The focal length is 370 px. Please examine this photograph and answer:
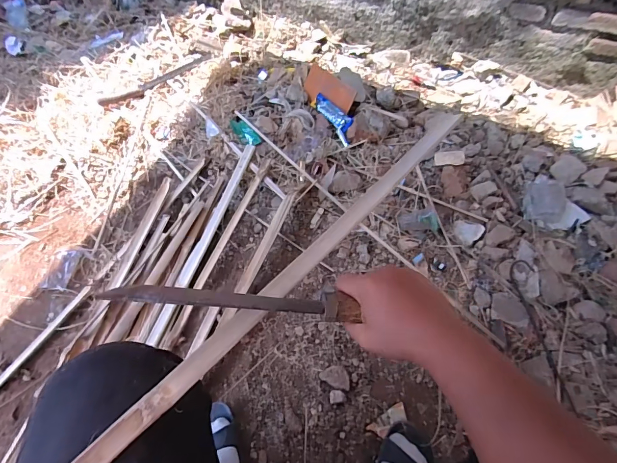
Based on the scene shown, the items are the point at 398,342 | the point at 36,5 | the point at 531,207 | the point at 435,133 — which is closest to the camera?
the point at 398,342

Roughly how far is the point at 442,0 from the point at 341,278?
3.930 ft

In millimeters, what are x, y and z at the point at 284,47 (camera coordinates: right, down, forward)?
(-88, -678, 1349)

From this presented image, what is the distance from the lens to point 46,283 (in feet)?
2.858

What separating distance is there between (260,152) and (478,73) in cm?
82.2

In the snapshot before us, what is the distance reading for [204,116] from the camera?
112.0 centimetres

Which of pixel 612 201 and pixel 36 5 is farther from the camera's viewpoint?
pixel 36 5

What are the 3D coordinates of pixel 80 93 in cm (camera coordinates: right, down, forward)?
(-72.2, -43.8, 115.8)

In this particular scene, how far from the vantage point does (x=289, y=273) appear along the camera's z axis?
414 millimetres

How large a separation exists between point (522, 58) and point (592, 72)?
21.8 cm

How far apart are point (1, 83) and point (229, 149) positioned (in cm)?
87.3

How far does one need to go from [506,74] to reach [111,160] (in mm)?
1331

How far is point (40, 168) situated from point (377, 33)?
1201 millimetres

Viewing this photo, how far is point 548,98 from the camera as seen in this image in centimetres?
124.4

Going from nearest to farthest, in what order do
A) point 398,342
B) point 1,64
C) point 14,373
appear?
point 398,342
point 14,373
point 1,64

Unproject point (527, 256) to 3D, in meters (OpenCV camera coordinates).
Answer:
(0.539, 0.061, 0.897)

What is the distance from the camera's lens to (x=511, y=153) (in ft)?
3.610

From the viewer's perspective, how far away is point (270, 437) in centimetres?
70.7

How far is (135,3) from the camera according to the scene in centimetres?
150.7

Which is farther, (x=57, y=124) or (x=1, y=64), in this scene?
(x=1, y=64)

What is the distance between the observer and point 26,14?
1.479 meters

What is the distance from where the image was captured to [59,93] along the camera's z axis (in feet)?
3.783
